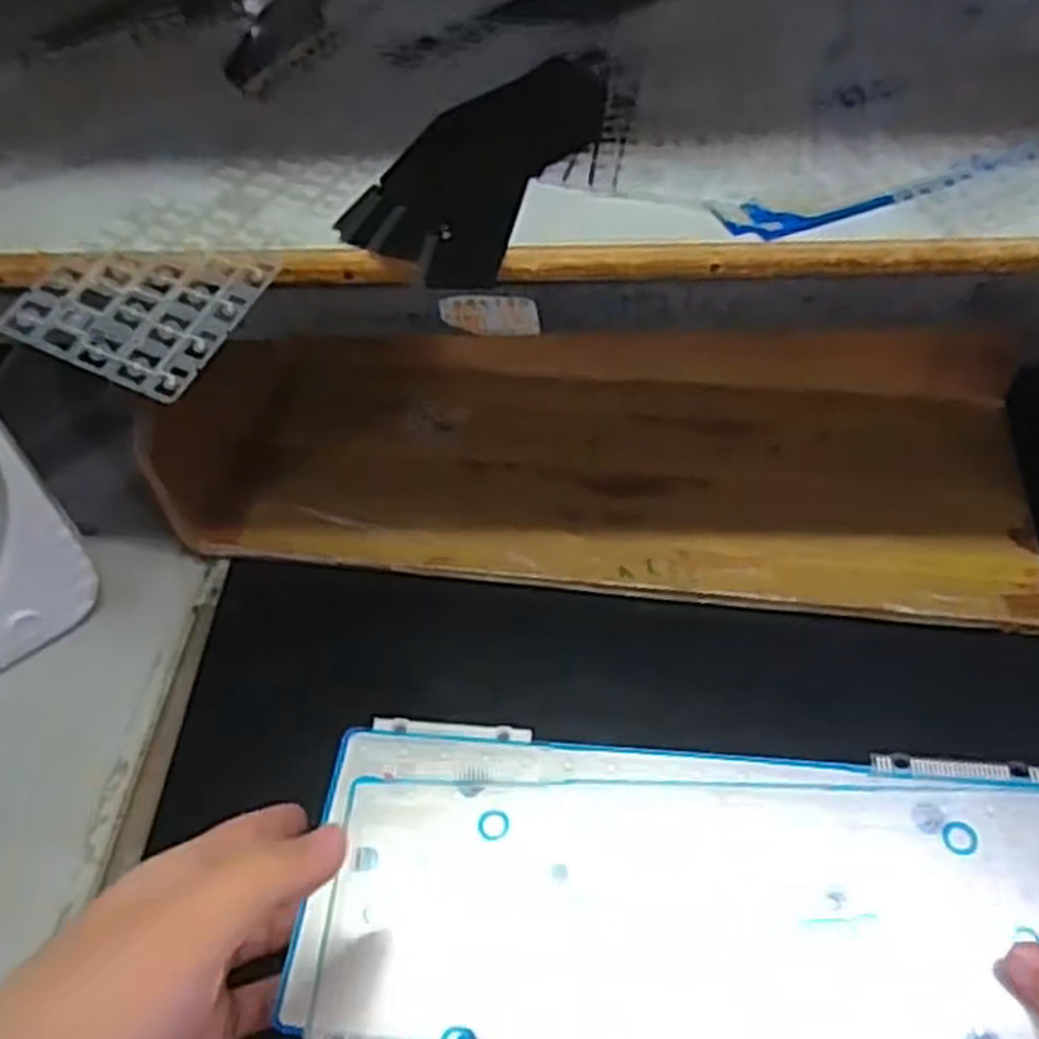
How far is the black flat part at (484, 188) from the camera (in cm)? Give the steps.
Edges: (593, 63), (402, 260)
True size: about 10.2 cm
Apparent size = sqrt((593 - 402)^2 + (260 - 63)^2) = 274 px
Focal length: about 910 px
Distance = focal length * true size / apparent size = 910 * 10.2 / 274 = 33.9 cm
